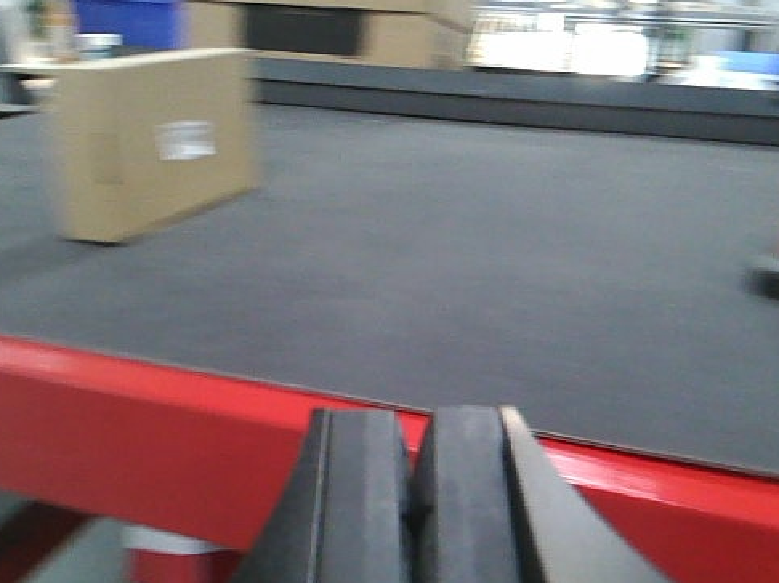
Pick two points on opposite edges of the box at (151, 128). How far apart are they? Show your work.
Actual size ≈ 14.3 cm
Endpoints: (147, 55), (158, 225)
Apparent size = √((158 - 147)² + (225 - 55)²) = 170 px
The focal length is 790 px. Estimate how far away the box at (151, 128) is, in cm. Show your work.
Distance = focal length × actual size / apparent size = 790 × 14.3 / 170 = 66.5 cm
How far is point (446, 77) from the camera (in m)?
1.261
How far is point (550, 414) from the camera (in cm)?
42.8
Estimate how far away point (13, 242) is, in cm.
65.5
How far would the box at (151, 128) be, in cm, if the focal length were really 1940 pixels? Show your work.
Distance = focal length × actual size / apparent size = 1940 × 14.3 / 170 = 163.2 cm
